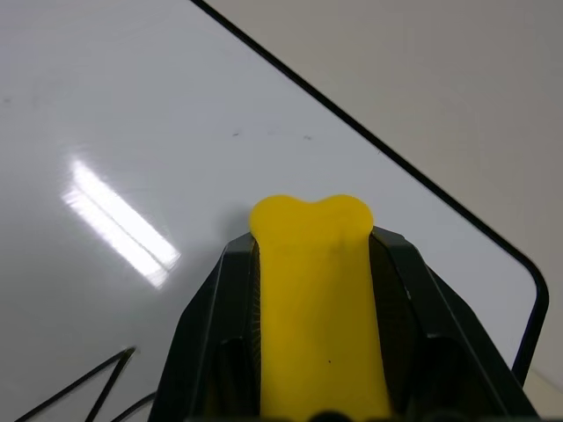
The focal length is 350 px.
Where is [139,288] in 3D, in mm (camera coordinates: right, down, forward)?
(-41, 23, 102)

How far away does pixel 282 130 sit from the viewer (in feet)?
0.419

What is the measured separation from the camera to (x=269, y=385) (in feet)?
0.240

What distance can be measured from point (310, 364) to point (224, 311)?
0.083 feet

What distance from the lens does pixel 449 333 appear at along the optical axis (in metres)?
0.061

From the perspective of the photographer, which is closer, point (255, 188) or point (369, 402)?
point (369, 402)

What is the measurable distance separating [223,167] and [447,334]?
85mm

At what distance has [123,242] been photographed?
106mm

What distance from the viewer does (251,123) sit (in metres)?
0.127

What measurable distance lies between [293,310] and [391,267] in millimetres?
25

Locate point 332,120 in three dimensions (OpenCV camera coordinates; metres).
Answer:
(0.021, -0.034, 0.132)

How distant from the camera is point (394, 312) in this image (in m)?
0.071

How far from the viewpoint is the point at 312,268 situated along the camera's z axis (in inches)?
3.45

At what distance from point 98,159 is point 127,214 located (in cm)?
2.2

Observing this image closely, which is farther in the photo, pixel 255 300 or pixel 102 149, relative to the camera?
pixel 102 149

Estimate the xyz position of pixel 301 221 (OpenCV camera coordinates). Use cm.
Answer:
(0.7, 0.3, 9.4)

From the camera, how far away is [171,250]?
0.355 feet

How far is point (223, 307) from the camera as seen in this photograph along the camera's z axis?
0.213 feet

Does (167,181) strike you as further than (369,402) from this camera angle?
Yes

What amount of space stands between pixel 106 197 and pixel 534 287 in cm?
14.7
